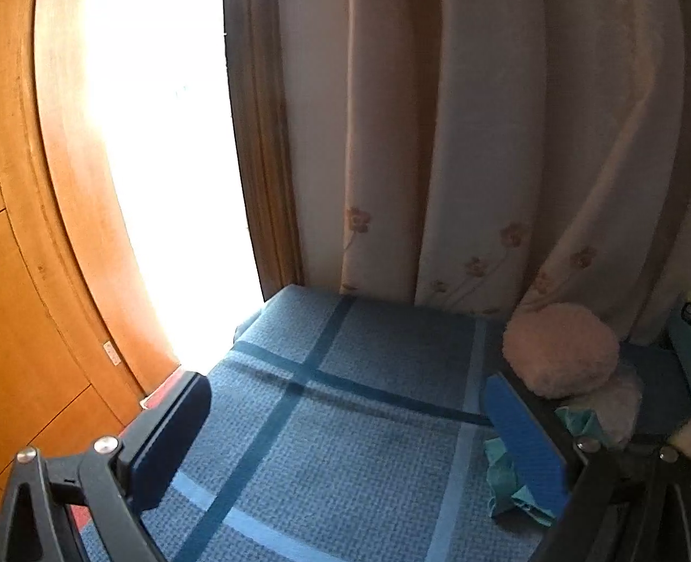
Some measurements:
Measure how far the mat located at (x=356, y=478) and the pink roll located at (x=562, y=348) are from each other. approx 0.136 m
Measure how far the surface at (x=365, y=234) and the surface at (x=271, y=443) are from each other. approx 0.147 m
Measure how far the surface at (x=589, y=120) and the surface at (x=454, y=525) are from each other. approx 0.238 m
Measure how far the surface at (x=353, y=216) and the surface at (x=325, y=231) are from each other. approx 0.078 m
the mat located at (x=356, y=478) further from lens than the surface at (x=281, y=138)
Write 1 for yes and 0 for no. 0
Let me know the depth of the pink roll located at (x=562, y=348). Roughly 0.161 m from the viewpoint.
